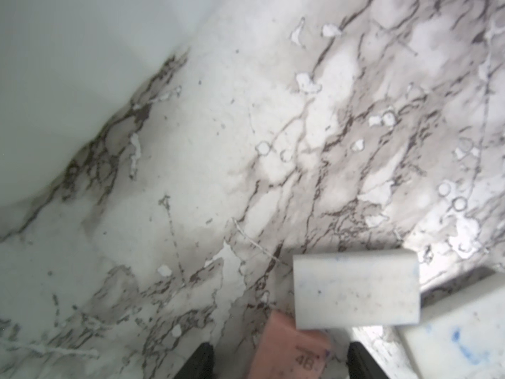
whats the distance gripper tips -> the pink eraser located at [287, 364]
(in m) 0.015
